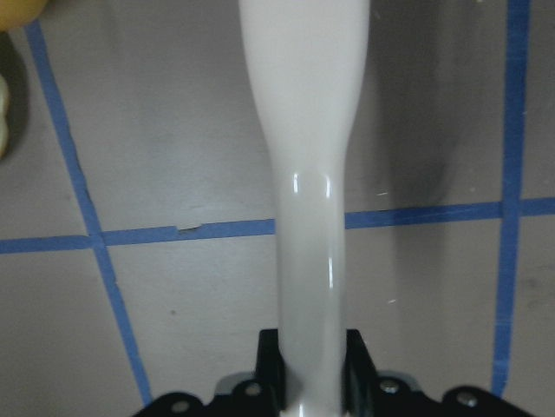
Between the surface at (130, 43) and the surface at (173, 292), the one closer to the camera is the surface at (130, 43).
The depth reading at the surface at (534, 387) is 26 centimetres.
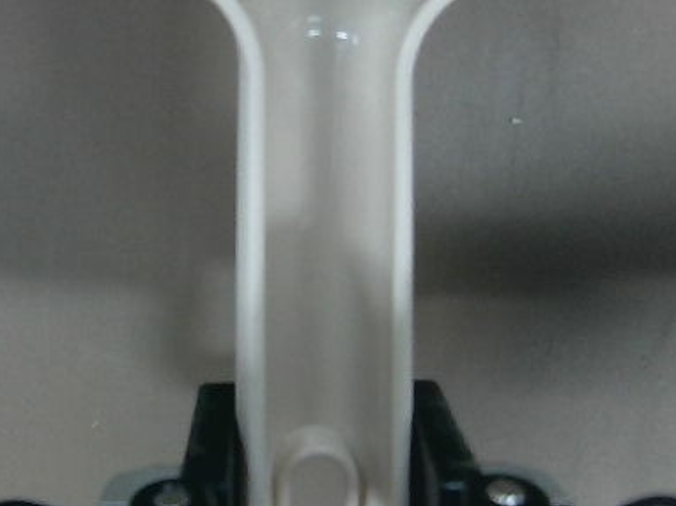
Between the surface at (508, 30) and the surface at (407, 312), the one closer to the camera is the surface at (407, 312).
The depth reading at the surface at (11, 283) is 21 centimetres.
